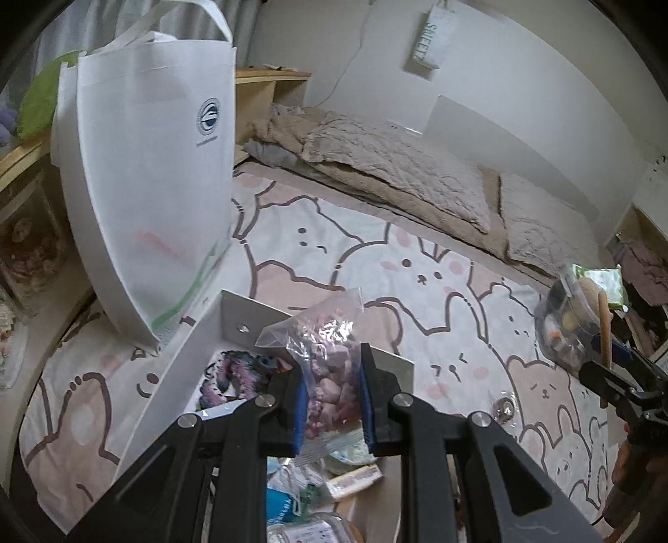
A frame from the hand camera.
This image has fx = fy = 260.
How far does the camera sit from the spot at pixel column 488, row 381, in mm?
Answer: About 431 mm.
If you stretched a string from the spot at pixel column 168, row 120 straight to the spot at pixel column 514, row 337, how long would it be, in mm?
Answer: About 773 mm.
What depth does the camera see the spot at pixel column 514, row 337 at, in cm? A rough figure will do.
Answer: About 53 cm.
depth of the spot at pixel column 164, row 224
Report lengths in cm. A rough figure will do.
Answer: About 23 cm.
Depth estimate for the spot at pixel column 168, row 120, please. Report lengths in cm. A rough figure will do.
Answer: About 16 cm.
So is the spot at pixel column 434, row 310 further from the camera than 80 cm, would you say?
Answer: No.
